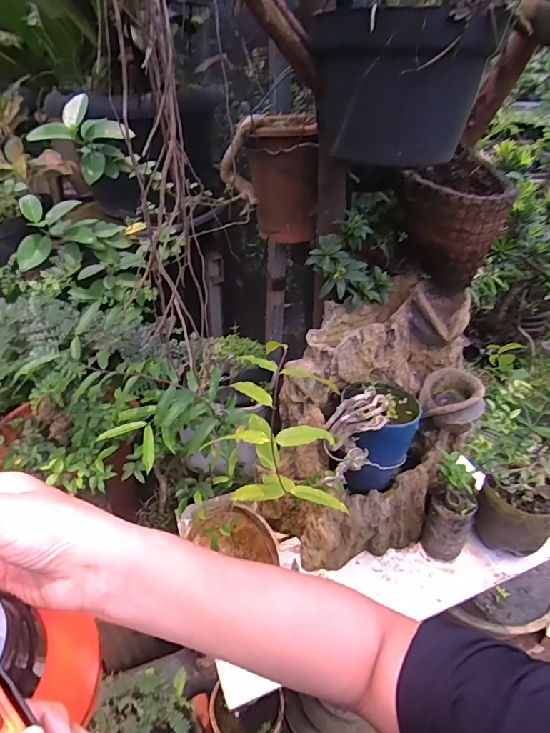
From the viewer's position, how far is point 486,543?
736mm

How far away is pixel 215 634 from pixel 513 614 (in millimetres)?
1057

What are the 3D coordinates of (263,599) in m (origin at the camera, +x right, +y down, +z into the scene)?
(-0.008, 0.157, 0.286)

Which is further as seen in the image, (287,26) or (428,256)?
(428,256)

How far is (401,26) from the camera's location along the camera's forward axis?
0.34 m

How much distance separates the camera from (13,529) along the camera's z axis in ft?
0.72

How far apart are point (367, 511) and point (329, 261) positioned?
386mm

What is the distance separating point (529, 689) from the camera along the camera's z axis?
0.780ft

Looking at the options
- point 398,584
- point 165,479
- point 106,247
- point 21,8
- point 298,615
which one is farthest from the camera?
point 21,8

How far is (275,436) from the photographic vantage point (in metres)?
0.35

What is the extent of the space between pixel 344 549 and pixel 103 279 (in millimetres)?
600

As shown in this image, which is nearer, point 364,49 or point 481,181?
point 364,49

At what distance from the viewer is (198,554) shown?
0.894ft

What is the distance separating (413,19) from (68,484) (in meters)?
0.76

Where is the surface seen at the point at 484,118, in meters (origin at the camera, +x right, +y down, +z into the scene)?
(0.299, -0.354, 0.605)

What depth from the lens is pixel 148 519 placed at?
0.86m

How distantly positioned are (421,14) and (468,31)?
40 millimetres

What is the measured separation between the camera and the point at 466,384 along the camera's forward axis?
68.1 centimetres

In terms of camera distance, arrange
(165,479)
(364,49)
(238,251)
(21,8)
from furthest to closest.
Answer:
(238,251)
(21,8)
(165,479)
(364,49)

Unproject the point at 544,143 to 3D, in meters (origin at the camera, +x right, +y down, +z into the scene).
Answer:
(0.810, -0.669, 1.276)

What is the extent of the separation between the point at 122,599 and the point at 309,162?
601 mm

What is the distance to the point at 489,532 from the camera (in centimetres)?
72.3

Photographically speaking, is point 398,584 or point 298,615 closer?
point 298,615
